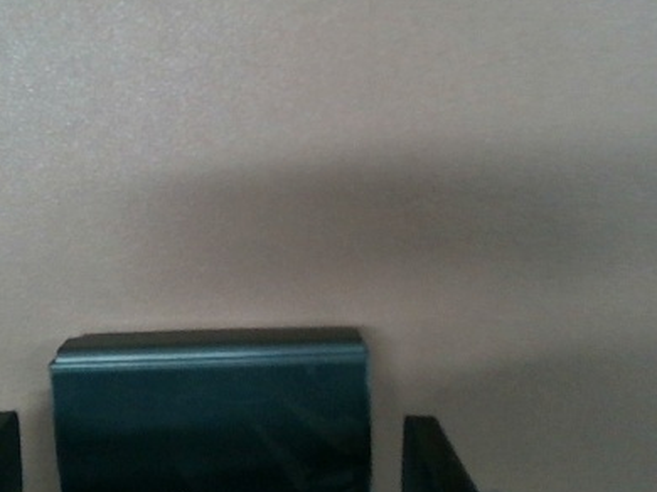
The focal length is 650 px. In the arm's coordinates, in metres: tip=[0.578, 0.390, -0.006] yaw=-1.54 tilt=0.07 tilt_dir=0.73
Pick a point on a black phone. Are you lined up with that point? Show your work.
Black phone: at (209, 462)
Going straight down, the gripper lands at: (217, 432)
Offset right in the picture ≈ -0.001 m
Offset up in the picture ≈ 0.000 m
Picture right, in the arm's axes = (cos(yaw), sin(yaw)) = (cos(-1.54), sin(-1.54)) = (0.031, -1.000)
Picture up, in the arm's axes = (-sin(yaw), cos(yaw)) = (1.000, 0.031)
Move = offset right × picture right + offset up × picture up = -0.001 × (0.031, -1.000) + 0.000 × (1.000, 0.031) = (0.000, 0.001) m
New position = tip + move = (0.578, 0.390) + (0.000, 0.001) = (0.578, 0.391) m
Distance to move = √(0.000² + 0.001²) = 0.001 m
Lined up (within 0.02 m)? 0.001 < 0.02, so yes
